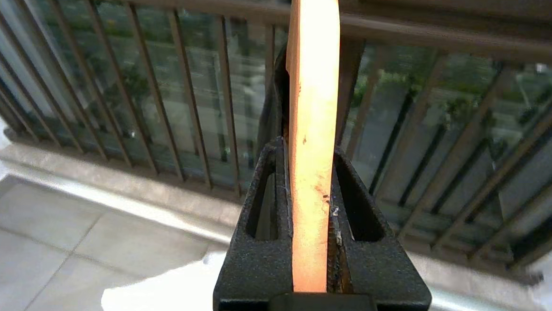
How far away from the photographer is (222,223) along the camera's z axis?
1.265m

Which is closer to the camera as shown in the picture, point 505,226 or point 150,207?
point 505,226

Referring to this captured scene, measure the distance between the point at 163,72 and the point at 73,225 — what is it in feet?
3.557

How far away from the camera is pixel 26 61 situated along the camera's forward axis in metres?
1.076

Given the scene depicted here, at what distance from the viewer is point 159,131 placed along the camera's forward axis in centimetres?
116.4

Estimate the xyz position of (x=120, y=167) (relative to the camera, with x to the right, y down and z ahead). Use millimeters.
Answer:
(-696, 51, 1383)

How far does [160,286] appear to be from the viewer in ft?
3.268

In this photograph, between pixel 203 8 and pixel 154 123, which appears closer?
pixel 203 8

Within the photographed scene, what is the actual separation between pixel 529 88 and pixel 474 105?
4.00 inches

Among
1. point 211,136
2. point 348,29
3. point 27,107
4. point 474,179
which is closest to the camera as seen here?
point 348,29

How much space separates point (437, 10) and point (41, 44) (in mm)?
1140

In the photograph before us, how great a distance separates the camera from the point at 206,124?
1.054 meters

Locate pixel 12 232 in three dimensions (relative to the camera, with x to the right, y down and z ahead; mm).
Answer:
(-1291, 379, 1508)

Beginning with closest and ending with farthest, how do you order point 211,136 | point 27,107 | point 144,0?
point 144,0 < point 211,136 < point 27,107

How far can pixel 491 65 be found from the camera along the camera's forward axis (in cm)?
61.9

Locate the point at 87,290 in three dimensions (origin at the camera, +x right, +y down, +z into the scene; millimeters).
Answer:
(-816, 584, 1331)

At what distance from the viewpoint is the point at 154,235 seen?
1505 millimetres

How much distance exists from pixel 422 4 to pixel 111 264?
5.040 feet

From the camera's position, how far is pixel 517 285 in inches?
42.53

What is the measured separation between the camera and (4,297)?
131.2cm

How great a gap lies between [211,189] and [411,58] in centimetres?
92.2

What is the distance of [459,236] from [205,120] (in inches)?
38.46

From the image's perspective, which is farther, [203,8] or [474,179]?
[474,179]
